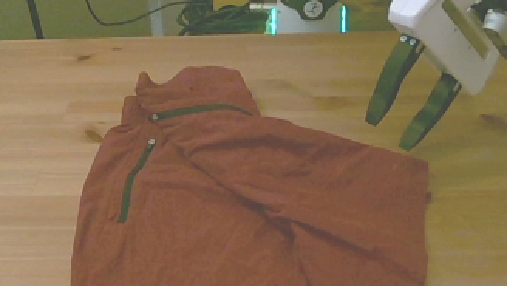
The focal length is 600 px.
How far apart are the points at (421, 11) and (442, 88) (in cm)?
14.3
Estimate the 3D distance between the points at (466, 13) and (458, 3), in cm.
2.1
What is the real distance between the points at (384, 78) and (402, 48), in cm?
3.7
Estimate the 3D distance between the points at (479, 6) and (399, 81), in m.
0.123
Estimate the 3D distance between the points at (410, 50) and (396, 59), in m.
0.019
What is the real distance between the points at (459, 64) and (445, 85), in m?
0.036
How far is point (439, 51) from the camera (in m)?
0.653
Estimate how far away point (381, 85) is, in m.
0.656
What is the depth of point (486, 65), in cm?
71.8
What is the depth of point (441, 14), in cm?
63.0
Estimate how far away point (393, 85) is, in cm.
64.4
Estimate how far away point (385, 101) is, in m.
0.647
